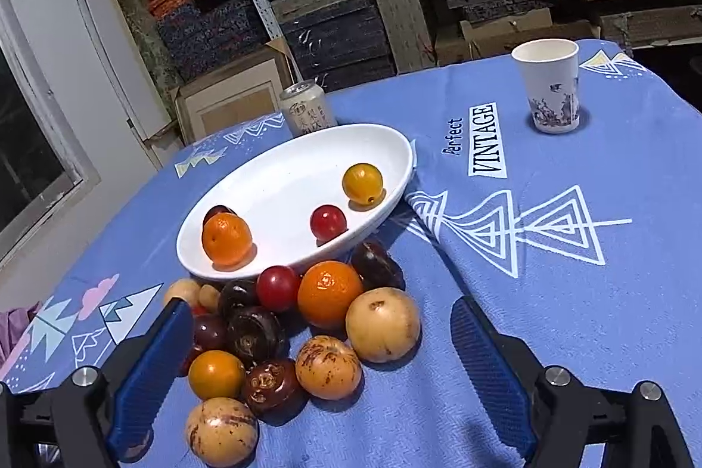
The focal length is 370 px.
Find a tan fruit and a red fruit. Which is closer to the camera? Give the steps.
Tan fruit: pixel (382, 324), depth ≈ 19.3 cm
Red fruit: pixel (276, 286), depth ≈ 23.6 cm
Depths: 19.3 < 23.6
Closer to the camera: tan fruit
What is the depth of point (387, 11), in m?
1.24
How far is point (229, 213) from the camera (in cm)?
33.2
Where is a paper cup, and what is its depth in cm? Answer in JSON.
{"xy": [547, 63], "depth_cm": 27.3}
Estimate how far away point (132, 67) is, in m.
1.48
